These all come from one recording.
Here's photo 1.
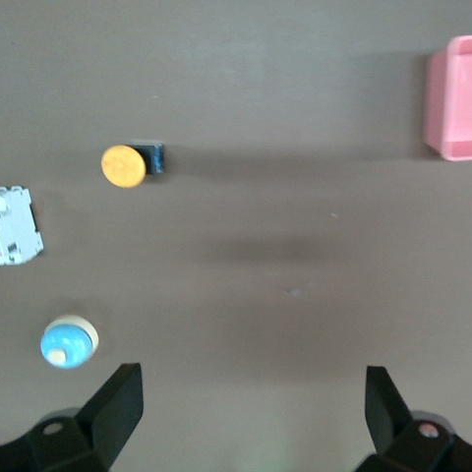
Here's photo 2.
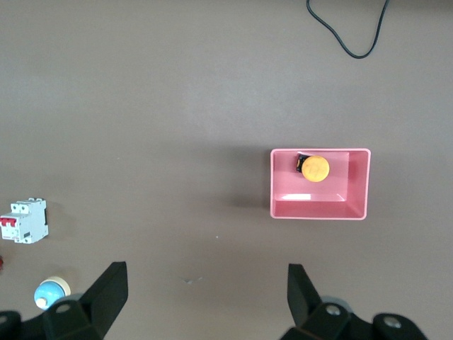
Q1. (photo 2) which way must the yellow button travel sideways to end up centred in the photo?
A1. left

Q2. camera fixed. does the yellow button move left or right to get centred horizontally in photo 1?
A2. right

